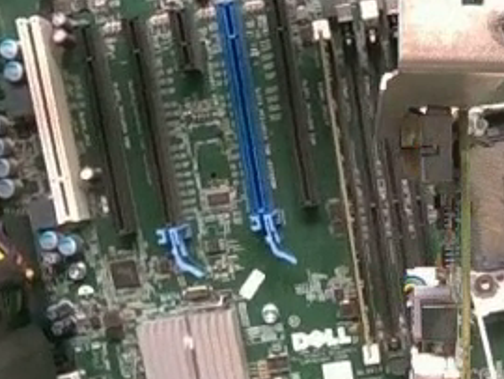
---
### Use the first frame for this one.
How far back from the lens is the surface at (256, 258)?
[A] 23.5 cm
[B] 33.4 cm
B

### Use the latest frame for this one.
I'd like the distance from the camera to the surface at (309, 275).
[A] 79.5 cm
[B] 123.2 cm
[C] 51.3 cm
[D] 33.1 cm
D

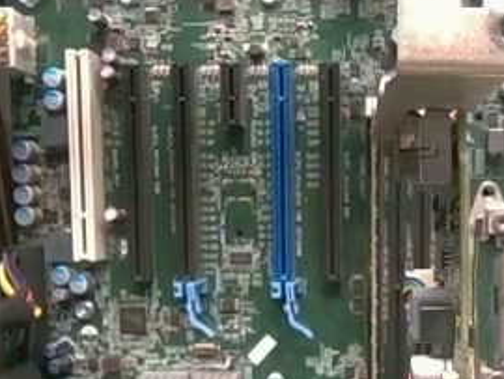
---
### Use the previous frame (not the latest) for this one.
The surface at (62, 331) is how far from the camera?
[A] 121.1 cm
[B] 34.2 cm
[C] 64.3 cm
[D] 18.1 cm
B

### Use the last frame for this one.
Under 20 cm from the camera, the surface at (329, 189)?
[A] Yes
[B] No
B

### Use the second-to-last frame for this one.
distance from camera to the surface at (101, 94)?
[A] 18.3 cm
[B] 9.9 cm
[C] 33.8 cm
C

